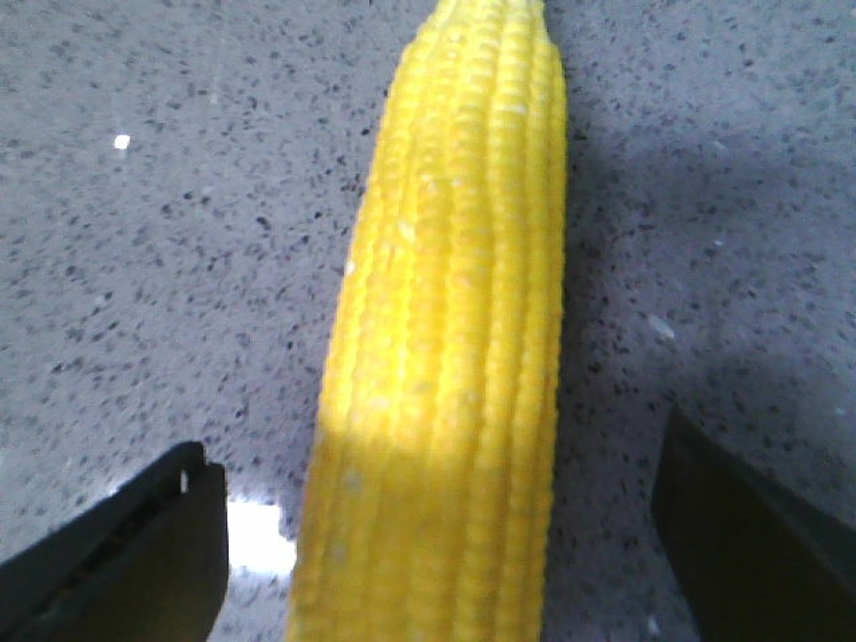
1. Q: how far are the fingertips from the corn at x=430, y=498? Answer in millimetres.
3 millimetres.
